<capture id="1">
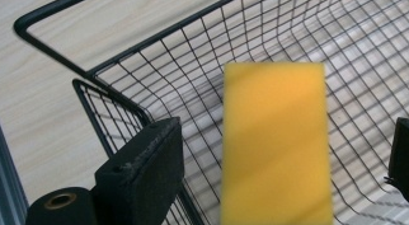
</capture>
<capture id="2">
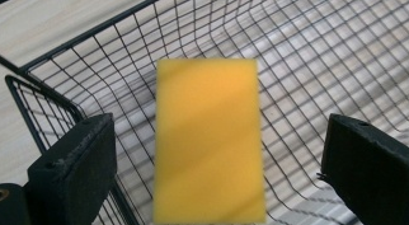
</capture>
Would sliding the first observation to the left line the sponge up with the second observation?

Yes

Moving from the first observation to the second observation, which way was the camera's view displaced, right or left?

Right

